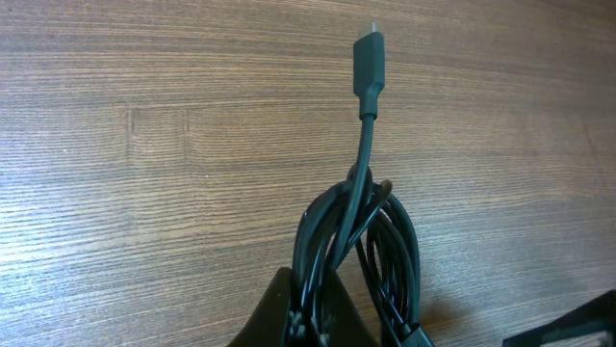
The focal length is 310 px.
**Question:** depth of point column 110, row 321
Reply in plain English.
**Answer:** Close to 0.179 meters.

**Question:** Compare the depth of point column 243, row 276 and point column 539, row 209. Which is farther? Reply in plain English.
**Answer:** Point column 539, row 209 is deeper.

**Question:** From this vantage point, how far off is point column 537, row 44? Reply in plain English.
**Answer:** Point column 537, row 44 sits about 0.391 meters away.

**Question:** how far away is point column 390, row 302 from the camera in this shot
Reply in plain English.
**Answer:** The camera is 0.113 meters from point column 390, row 302.

**Question:** Estimate how far from the lens point column 309, row 287 is. Reply in plain English.
**Answer:** It's 0.083 meters away.

**Question:** What depth does the camera see point column 494, row 266 at? Reply in plain English.
**Answer:** Maybe 0.271 meters.

